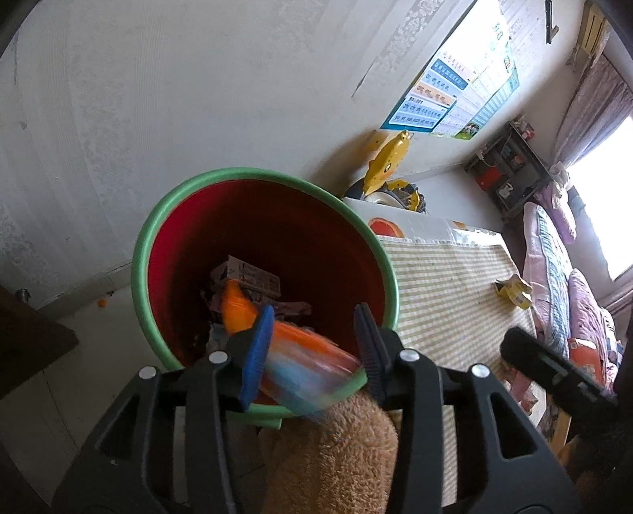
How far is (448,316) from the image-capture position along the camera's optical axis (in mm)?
312

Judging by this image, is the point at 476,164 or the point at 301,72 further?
the point at 476,164

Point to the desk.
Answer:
[445, 277]

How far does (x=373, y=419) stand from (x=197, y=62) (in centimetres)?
45.7

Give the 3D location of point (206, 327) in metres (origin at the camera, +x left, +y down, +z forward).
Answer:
(0.163, 0.105, 0.329)

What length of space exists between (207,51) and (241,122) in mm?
160

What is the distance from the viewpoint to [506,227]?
1802 mm

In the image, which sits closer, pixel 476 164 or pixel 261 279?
pixel 261 279

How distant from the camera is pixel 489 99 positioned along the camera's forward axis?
83.4 centimetres

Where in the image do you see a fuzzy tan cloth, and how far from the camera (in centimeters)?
[337, 457], 15.3 centimeters

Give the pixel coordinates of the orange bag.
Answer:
(293,357)

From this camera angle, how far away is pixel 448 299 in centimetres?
32.9

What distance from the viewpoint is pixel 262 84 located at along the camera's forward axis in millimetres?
314

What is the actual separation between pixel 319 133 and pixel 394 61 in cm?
25.1

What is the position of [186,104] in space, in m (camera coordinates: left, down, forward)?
(0.187, -0.217, 0.267)

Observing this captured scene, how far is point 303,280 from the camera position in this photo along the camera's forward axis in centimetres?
37.1

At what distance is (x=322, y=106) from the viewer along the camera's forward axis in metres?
0.439

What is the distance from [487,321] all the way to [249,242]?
1.382 feet

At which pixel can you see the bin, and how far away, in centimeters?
(165, 237), 19.7 centimeters

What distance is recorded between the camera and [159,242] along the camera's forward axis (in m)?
0.184

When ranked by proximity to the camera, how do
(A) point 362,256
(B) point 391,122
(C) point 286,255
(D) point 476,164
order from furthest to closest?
(D) point 476,164 > (B) point 391,122 > (C) point 286,255 > (A) point 362,256

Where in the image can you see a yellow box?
(513, 291)
